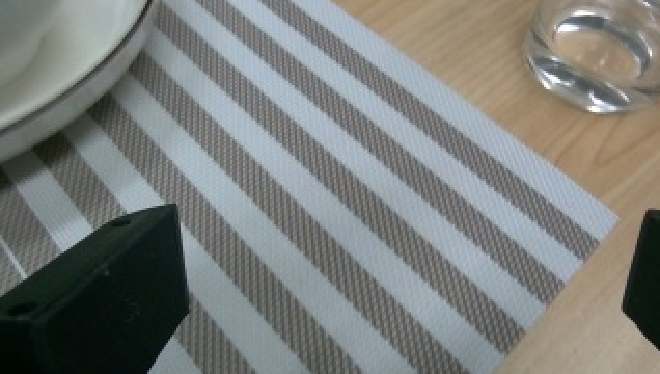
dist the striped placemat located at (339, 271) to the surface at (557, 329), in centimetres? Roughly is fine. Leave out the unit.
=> 7
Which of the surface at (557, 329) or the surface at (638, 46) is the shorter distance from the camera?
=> surface at (557, 329)
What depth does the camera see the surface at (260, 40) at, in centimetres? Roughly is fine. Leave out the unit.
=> 21
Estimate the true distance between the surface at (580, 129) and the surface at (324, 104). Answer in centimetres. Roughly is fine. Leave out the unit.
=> 11
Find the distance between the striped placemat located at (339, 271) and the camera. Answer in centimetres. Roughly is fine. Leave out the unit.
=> 15
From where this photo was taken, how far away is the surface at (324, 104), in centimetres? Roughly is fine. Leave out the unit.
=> 19
